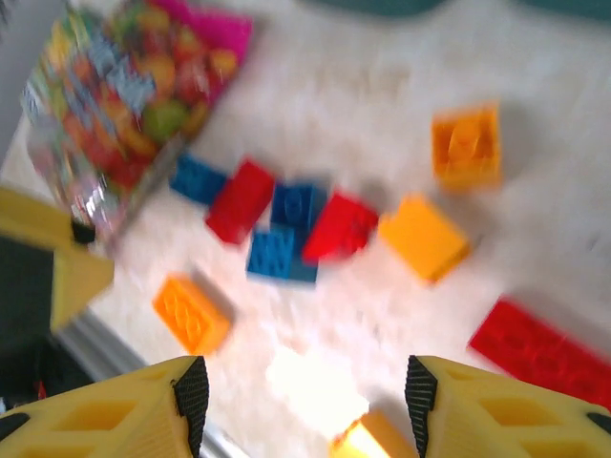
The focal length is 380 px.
Comparing the blue lego at (196,180) with the orange cube at (196,322), the longer one in reality is the orange cube.
to get centred horizontally in the frame, the blue lego at (196,180) needs to go right.
To reach the horizontal middle of the picture, the orange cube at (196,322) must slide right.
